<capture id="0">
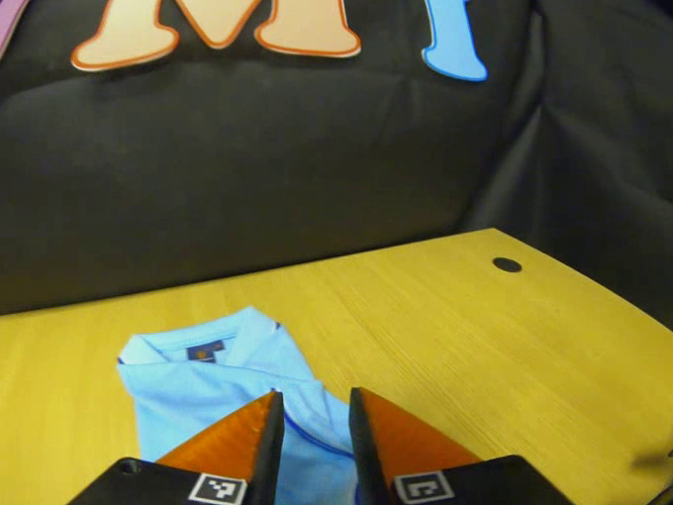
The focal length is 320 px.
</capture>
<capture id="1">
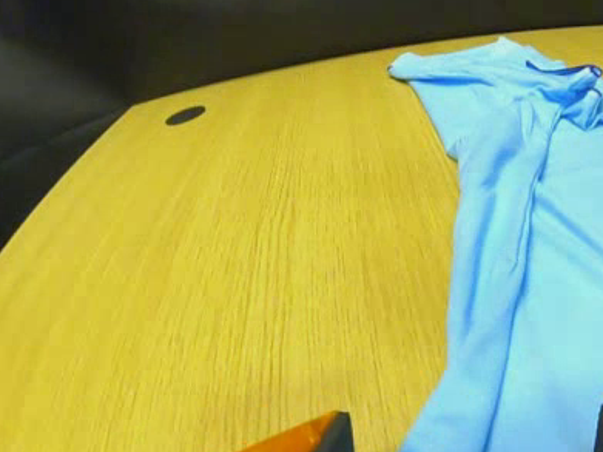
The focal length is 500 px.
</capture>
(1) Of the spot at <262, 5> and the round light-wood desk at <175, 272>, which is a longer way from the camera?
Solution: the spot at <262, 5>
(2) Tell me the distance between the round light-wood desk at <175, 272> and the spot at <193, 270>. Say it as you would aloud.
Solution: fifteen millimetres
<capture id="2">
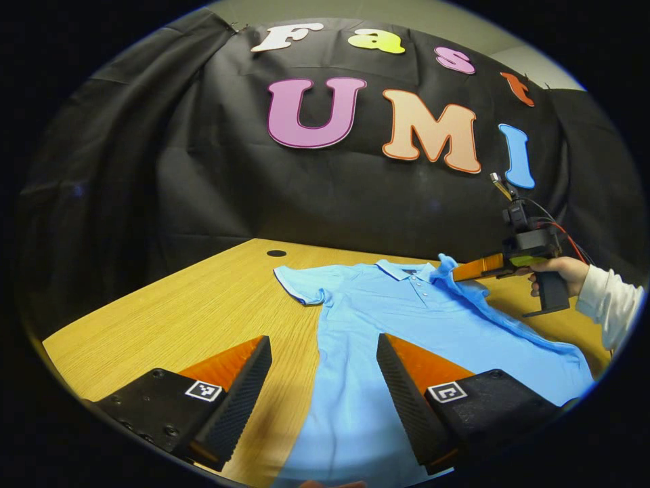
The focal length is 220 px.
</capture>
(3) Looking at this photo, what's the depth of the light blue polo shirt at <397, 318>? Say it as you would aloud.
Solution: two hundred ninety-six millimetres
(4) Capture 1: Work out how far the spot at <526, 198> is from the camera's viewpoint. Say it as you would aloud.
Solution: two hundred seventy-four millimetres
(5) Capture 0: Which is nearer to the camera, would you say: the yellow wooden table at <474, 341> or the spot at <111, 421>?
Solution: the spot at <111, 421>
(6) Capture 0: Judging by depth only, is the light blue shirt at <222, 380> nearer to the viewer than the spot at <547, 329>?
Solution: yes
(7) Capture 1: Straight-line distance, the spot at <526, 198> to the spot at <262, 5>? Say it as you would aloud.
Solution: five hundred twenty-four millimetres
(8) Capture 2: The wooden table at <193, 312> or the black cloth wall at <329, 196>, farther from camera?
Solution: the black cloth wall
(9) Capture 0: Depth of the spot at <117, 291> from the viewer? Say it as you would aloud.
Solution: three hundred forty-five millimetres
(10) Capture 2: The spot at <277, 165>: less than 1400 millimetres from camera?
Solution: yes
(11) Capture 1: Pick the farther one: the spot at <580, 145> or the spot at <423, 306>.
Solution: the spot at <580, 145>
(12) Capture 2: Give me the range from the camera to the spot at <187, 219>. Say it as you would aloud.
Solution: six hundred fifty-five millimetres
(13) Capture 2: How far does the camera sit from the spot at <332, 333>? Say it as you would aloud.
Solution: two hundred fifty-three millimetres
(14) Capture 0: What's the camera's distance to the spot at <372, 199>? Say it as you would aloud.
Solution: four hundred sixty-eight millimetres
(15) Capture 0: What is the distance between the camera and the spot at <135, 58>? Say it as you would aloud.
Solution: two hundred twenty-eight millimetres
